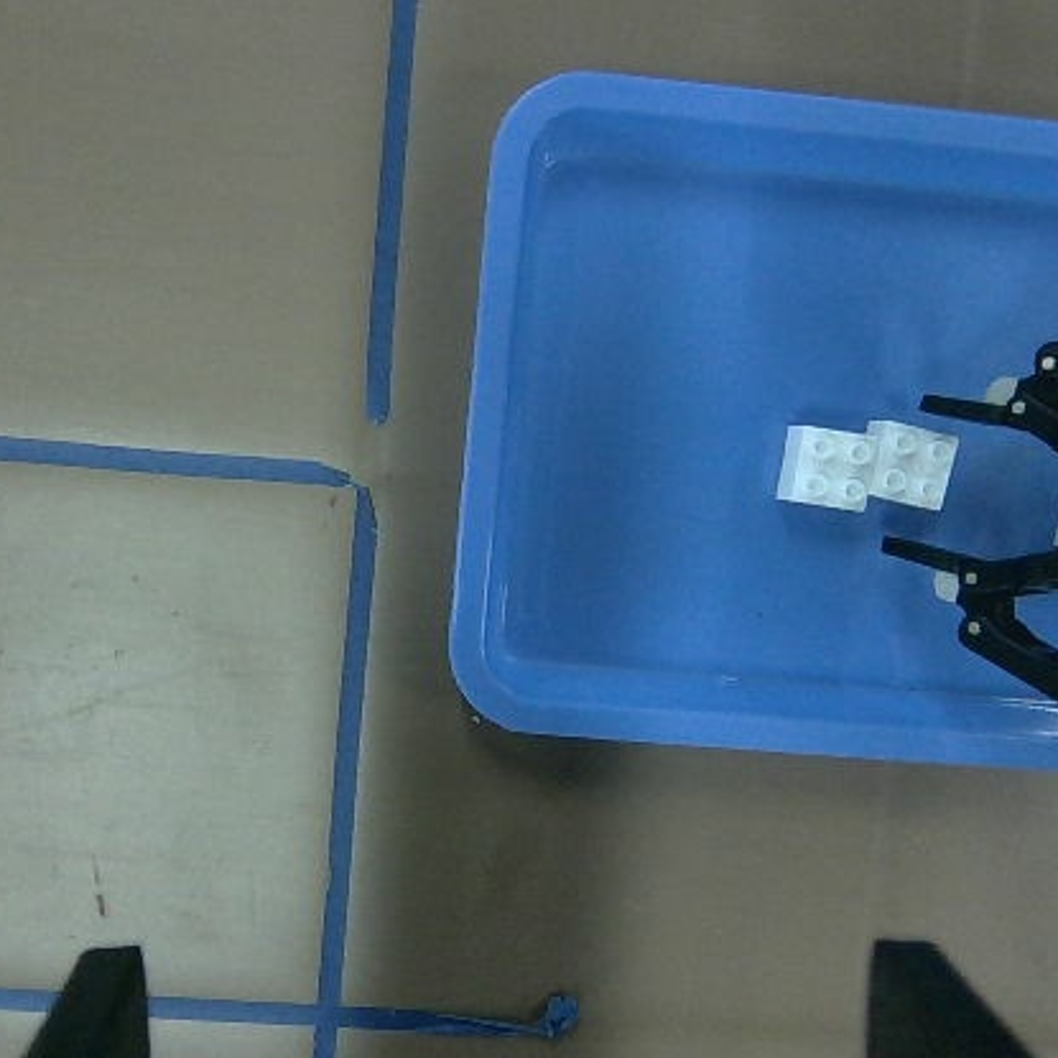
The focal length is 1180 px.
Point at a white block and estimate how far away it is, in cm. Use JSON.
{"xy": [827, 470], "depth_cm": 49.5}
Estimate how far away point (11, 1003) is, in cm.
51.9
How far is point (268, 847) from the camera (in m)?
0.518
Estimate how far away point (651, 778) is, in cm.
52.3
